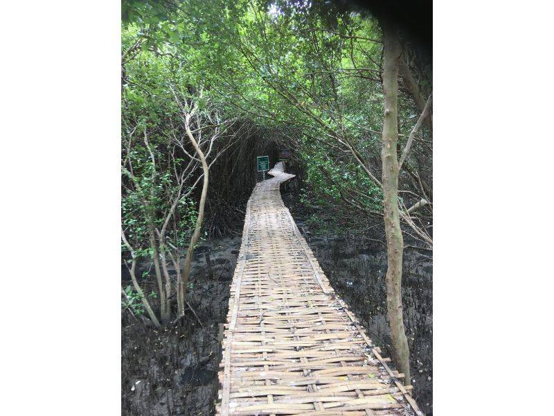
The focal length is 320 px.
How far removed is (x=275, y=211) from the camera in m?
5.30

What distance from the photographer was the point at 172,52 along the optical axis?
1.92m

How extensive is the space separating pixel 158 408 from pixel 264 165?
5599 millimetres

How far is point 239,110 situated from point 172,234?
68.9 inches

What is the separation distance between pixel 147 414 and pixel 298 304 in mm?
1546

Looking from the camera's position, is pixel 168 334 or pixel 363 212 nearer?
pixel 168 334

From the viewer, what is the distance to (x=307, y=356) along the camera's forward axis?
5.27 feet

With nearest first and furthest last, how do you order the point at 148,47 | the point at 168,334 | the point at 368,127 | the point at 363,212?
the point at 148,47 → the point at 368,127 → the point at 168,334 → the point at 363,212

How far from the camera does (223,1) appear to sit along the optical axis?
62.4 inches

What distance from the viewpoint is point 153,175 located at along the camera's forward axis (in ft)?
9.50

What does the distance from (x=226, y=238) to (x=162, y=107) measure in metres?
4.22

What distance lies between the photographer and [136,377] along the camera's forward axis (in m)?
2.53

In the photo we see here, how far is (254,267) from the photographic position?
286 cm

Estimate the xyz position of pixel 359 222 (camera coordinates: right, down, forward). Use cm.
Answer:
(115, 20, 449)

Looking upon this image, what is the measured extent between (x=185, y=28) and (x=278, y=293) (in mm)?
1725

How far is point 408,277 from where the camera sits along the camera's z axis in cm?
410

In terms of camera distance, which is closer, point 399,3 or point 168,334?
point 399,3

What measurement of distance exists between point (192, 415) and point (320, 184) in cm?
290

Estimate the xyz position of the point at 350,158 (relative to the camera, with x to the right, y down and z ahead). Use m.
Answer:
(0.82, -0.55, 3.57)

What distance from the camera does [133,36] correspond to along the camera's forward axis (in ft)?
5.17

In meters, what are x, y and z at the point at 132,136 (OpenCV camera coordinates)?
(-1.05, -0.52, 2.36)

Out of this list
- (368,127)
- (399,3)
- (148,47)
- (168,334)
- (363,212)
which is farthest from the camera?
(363,212)

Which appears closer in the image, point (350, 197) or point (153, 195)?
point (153, 195)
